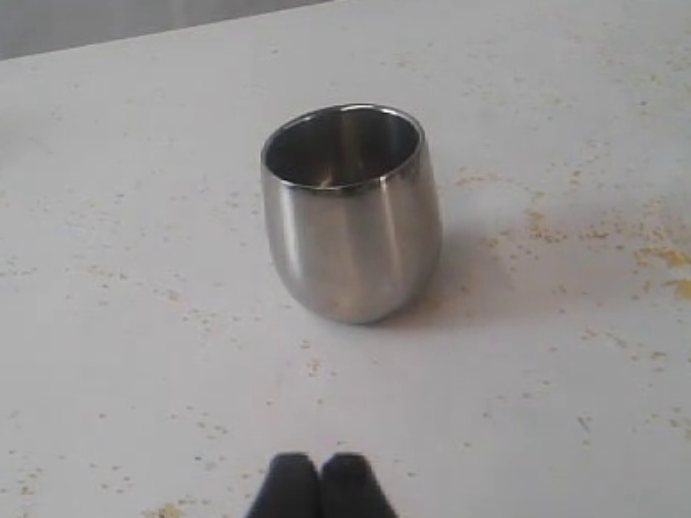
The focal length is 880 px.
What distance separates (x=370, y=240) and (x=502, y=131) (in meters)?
0.183

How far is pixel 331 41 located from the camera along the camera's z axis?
24.44 inches

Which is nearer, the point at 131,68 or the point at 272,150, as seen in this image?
the point at 272,150

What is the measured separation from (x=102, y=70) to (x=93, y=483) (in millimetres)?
395

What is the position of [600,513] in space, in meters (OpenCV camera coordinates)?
(0.081, 0.081, 0.285)

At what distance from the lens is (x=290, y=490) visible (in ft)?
0.336

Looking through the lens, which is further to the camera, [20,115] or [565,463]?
[20,115]

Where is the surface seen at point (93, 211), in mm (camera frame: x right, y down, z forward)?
(-139, -26, 481)

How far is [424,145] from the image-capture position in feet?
1.141

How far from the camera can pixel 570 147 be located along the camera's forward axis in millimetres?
470

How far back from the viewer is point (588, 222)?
16.32 inches

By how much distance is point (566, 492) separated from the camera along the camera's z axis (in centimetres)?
29.3

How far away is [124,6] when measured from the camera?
0.756m

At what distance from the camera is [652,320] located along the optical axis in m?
0.356

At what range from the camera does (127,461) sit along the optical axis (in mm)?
326

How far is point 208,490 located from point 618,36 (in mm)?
403

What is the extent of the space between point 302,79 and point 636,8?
225 mm

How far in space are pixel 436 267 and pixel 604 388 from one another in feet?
0.275

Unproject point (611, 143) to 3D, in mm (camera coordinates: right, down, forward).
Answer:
(137, -59, 466)

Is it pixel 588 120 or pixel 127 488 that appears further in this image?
pixel 588 120

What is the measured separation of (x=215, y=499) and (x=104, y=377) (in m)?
0.089

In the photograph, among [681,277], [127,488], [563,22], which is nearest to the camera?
[127,488]

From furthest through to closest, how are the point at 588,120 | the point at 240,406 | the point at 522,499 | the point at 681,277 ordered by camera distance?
the point at 588,120 → the point at 681,277 → the point at 240,406 → the point at 522,499
